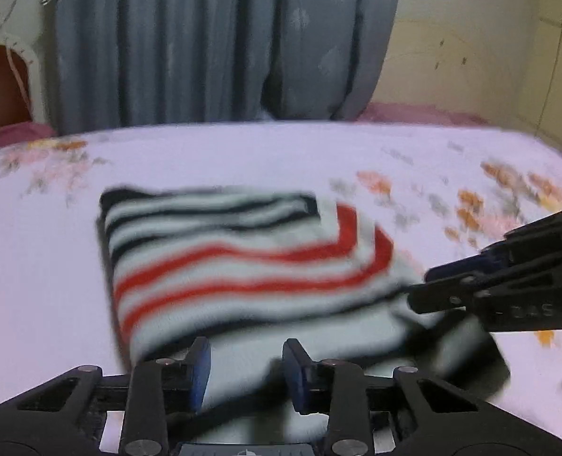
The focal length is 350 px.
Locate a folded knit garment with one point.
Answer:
(237, 256)

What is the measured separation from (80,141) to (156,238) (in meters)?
0.373

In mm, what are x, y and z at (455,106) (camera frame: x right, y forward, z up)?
(1287, 2270, 920)

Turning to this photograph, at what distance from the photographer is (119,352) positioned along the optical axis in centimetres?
22.8

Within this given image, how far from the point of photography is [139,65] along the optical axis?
1319mm

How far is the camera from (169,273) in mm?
213

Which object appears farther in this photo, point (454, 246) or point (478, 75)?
point (478, 75)

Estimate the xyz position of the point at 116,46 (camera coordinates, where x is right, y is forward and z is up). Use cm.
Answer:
(-67.0, 124.7, 80.2)

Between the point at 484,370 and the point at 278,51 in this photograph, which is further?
the point at 278,51

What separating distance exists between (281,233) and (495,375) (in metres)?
0.194

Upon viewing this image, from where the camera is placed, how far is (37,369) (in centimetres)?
19.7

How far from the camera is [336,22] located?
137.6 cm

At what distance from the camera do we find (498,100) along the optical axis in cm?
241.0

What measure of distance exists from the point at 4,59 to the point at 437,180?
166.2 cm

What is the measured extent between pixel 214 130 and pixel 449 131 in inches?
23.95

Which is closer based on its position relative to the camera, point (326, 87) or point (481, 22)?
point (326, 87)

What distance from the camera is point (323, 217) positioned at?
0.313 meters

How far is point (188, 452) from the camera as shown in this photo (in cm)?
5.7
